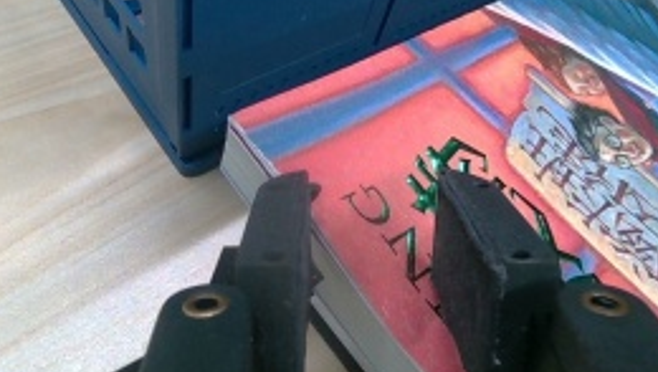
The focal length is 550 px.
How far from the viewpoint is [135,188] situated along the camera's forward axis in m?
0.184

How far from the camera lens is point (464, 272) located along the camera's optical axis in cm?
8.3

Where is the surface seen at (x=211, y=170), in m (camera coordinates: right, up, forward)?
(-0.042, 0.005, 0.194)

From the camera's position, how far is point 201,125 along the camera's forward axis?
17.7 centimetres

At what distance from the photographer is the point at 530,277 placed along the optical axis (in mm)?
70

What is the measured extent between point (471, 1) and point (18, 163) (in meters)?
0.190

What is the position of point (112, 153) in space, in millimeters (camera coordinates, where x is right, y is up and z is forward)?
(-75, 11, 189)

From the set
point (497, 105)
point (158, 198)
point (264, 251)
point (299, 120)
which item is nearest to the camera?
point (264, 251)

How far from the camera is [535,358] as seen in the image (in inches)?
2.86

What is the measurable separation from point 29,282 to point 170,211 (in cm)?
4.7

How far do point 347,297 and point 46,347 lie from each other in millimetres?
103

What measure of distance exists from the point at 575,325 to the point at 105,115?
0.176 m

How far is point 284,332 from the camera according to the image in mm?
71

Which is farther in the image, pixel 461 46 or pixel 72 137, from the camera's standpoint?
pixel 72 137

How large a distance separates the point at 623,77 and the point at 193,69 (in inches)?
4.90

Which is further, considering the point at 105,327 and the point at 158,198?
the point at 158,198

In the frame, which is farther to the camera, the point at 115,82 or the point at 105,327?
the point at 115,82

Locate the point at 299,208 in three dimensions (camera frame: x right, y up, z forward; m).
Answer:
(-0.005, -0.004, 0.086)

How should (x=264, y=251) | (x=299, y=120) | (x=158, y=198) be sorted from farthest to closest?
1. (x=158, y=198)
2. (x=299, y=120)
3. (x=264, y=251)

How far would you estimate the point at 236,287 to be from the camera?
7.1 centimetres

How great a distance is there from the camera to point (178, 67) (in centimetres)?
14.8

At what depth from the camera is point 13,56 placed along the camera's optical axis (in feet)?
0.655

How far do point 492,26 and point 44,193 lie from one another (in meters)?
0.148
